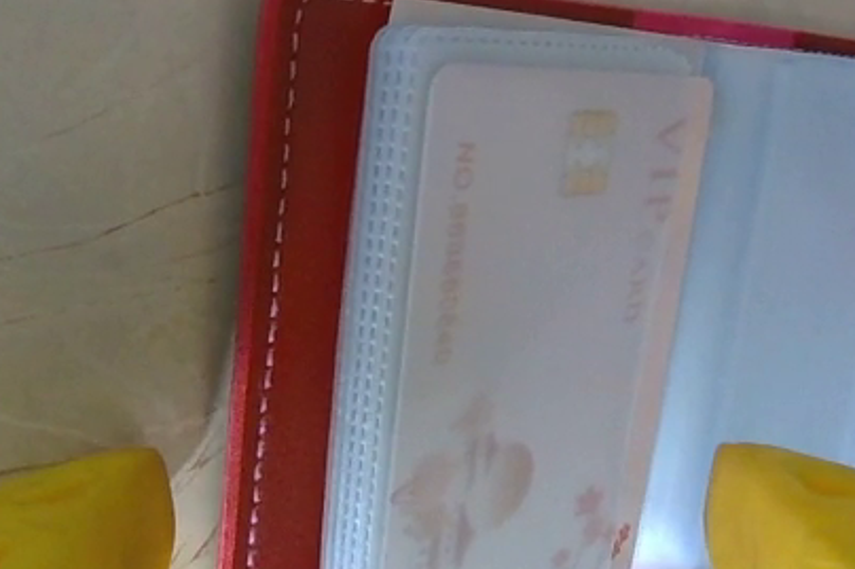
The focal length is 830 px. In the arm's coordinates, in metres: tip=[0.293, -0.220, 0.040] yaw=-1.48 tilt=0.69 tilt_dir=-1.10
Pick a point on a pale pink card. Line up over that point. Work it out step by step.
Pale pink card: at (549, 303)
Going straight down, the gripper lands at: (398, 461)
Error right in the image ≈ 0.024 m
Error up in the image ≈ 0.014 m
Image right, in the arm's axes = (cos(yaw), sin(yaw)) = (cos(-1.48), sin(-1.48)) = (0.091, -0.996)
Image up, in the arm's axes = (-sin(yaw), cos(yaw)) = (0.996, 0.091)
Move = error right * image right + error up * image up = 0.024 * (0.091, -0.996) + 0.014 * (0.996, 0.091) = (0.016, -0.023) m
New position = tip + move = (0.293, -0.220) + (0.016, -0.023) = (0.309, -0.243) m
Distance to move = sqrt(0.016^2 + (-0.023)^2) = 0.028 m
Lined up before moving (within 0.02 m)? 0.028 >= 0.02, so no
